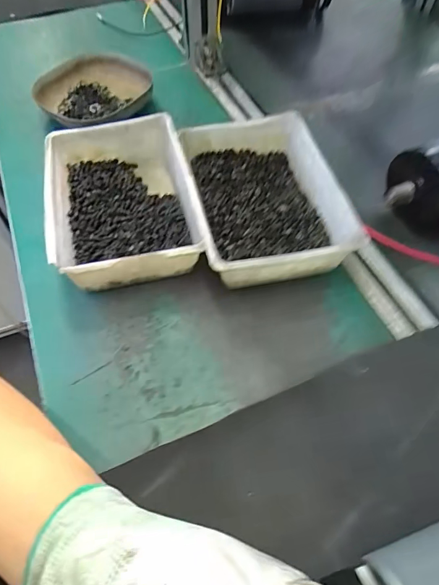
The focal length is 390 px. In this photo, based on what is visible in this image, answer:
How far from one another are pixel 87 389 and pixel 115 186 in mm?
228

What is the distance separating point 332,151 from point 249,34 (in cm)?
33.8

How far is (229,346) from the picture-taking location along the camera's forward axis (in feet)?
1.152

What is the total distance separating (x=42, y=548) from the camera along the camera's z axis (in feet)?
0.601

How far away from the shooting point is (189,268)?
1.229ft

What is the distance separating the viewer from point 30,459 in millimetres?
241

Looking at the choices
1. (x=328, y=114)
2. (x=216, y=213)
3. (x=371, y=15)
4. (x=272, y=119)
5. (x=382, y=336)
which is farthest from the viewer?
(x=371, y=15)

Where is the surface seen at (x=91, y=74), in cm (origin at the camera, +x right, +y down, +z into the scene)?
(-18.5, -31.4, 56.5)

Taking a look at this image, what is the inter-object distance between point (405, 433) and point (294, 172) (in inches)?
11.55

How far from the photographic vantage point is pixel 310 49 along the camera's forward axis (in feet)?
2.308

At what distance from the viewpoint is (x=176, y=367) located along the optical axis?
33.8 centimetres

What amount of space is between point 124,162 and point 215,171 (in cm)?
11.6

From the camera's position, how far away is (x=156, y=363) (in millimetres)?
339

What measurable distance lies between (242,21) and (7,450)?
2.348 ft

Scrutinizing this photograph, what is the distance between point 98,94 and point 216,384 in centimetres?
45.2

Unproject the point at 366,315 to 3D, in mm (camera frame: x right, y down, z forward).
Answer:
(133, 20, 355)

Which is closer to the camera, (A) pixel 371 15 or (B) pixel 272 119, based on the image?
(B) pixel 272 119

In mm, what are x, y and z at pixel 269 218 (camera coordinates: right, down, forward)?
(52, -76, 403)

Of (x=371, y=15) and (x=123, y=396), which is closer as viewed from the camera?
(x=123, y=396)

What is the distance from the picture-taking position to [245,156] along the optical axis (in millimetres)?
452

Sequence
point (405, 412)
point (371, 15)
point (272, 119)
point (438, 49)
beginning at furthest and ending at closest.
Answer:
point (371, 15)
point (438, 49)
point (272, 119)
point (405, 412)

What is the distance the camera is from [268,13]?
2.181 feet
